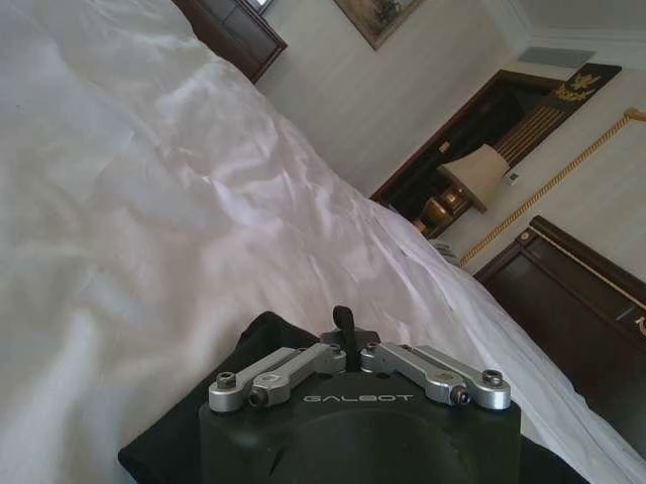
- range to the point at (x=294, y=145): 113 centimetres
- line length the point at (x=294, y=145) to the point at (x=34, y=214): 98 centimetres
- the point at (x=34, y=214) depth: 20 centimetres
- true distance the point at (x=611, y=49) to the point at (x=430, y=211): 168 centimetres
- distance from the point at (x=378, y=218) to the point at (x=25, y=53): 131 centimetres
- lens-to-point at (x=430, y=211) distance: 271 centimetres
- depth to the point at (x=605, y=338): 172 centimetres
